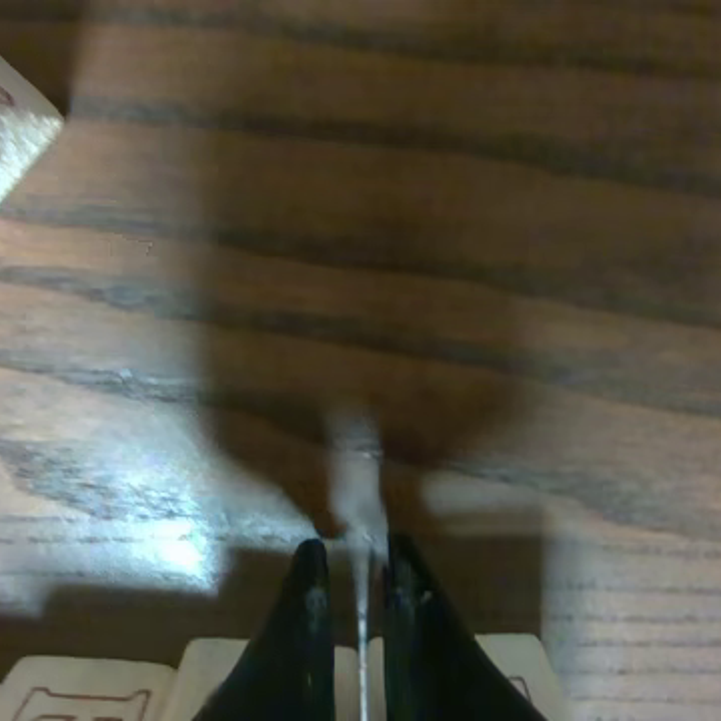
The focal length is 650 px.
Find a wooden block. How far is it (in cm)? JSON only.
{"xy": [77, 689], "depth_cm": 10.9}
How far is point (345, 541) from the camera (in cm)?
10.7
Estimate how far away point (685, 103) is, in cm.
8.8
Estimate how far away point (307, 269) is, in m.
0.095
